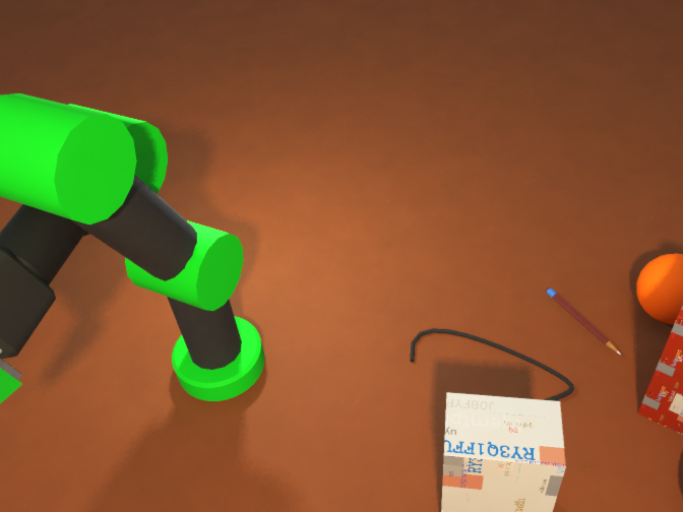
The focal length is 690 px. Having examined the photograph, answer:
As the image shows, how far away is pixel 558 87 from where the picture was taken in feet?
3.900

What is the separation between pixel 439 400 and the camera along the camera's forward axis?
2.524 feet

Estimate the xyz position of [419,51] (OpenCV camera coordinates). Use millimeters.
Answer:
(149, -392, 1317)

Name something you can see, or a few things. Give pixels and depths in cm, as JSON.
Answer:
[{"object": "pencil", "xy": [581, 319], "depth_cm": 82.4}, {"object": "box", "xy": [501, 454], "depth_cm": 54.8}]

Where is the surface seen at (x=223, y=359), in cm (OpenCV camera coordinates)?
(-13.4, 11.7, 77.3)

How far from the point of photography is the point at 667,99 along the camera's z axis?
1139 mm

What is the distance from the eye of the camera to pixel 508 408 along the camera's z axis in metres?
0.577

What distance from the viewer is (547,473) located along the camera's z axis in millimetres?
549

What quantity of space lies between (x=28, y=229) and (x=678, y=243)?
0.783 metres

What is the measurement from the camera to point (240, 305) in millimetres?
894

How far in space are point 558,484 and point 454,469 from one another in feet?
0.272

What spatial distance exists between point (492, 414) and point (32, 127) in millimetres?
418

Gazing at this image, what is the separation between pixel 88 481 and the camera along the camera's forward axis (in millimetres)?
733

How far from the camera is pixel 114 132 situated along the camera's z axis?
497mm

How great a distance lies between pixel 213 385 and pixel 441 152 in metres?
0.537
